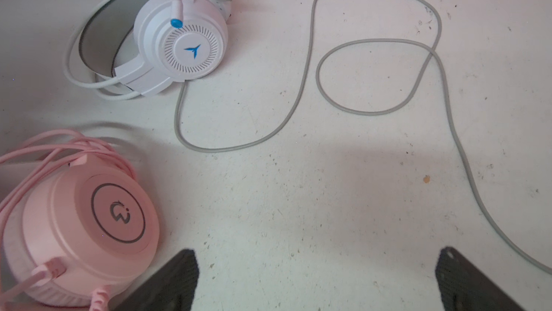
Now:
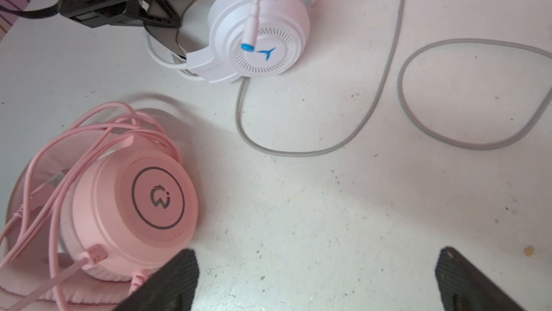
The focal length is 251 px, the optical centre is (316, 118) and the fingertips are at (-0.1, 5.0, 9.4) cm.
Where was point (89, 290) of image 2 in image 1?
out of view
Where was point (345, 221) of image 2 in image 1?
[285, 193]
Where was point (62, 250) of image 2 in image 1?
[6, 272]
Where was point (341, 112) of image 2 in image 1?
[272, 107]
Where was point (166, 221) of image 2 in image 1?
[128, 235]
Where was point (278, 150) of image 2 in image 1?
[219, 148]
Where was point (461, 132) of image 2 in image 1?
[367, 105]
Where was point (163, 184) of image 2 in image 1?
[122, 201]
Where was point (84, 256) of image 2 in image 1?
[40, 270]
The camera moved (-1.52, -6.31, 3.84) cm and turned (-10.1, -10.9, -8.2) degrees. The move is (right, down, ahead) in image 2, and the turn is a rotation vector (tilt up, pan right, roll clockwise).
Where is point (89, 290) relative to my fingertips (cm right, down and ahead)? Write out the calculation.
In image 1: out of view, so can't triangulate
Depth ≈ 17.6 cm
Right of the camera ≈ -16.0 cm
Down from the camera ≈ 11.3 cm
Offset = (right, down, depth) − fingertips = (-16.0, 11.3, 17.6) − (-0.1, 5.0, 9.4) = (-15.9, 6.3, 8.2) cm
Is that point where the fingertips would close? no
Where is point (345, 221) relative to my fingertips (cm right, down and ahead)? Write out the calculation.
In image 1: (285, 193)
Lens distortion: small
With the camera's turn undone = (285, 193) rotated by (10.1, 10.9, 8.2) degrees = (326, 145)
Shift in y = 145 − 221 = -76 px
Pixels from centre = 145 − 118 = 27 px
Depth = (focal length × move down − pixels from centre × move ahead) / shift = (251 × (-6.31) − 27 × 3.84) / (-76) = (-1583.81 − 103.68) / (-76) = -1687.49 / (-76) = 22.2 cm
Right of the camera ≈ 2.5 cm
Down from the camera ≈ 8.5 cm
Offset = (right, down, depth) − fingertips = (2.5, 8.5, 22.2) − (-0.1, 5.0, 9.4) = (2.6, 3.5, 12.8) cm
Is that point where the fingertips would close? no
